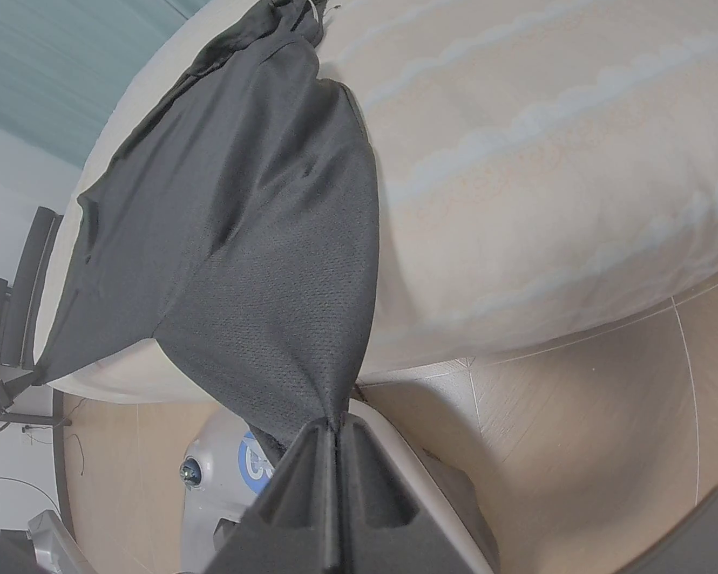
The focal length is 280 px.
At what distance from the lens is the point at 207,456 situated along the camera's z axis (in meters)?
0.34

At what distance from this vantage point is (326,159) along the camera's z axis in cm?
13.9

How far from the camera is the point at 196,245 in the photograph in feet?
0.58

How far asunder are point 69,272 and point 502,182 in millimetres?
630

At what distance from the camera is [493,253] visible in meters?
0.12

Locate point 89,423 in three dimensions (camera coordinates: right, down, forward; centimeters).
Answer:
(-150.9, 81.5, 107.3)

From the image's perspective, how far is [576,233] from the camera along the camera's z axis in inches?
4.06

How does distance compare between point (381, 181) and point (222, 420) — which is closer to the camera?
point (381, 181)

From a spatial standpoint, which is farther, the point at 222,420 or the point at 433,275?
the point at 222,420

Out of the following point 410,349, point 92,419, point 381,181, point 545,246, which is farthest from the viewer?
point 92,419

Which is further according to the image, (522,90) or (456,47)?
(456,47)

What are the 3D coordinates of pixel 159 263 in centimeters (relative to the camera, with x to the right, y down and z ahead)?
(-17.4, -1.9, 20.8)

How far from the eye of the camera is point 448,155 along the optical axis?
123mm

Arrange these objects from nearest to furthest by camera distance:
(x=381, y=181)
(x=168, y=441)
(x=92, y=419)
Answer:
(x=381, y=181) → (x=168, y=441) → (x=92, y=419)

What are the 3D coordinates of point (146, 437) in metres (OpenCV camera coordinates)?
(-0.796, 0.592, 0.817)

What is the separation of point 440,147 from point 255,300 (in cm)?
12.0

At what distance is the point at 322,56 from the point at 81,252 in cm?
49.2

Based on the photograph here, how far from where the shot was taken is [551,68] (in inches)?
4.27

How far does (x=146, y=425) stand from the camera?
2.729 ft

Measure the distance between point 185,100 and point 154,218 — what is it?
213 mm

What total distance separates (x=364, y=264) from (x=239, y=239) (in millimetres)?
90

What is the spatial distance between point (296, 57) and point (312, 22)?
77 mm

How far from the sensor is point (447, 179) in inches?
4.77
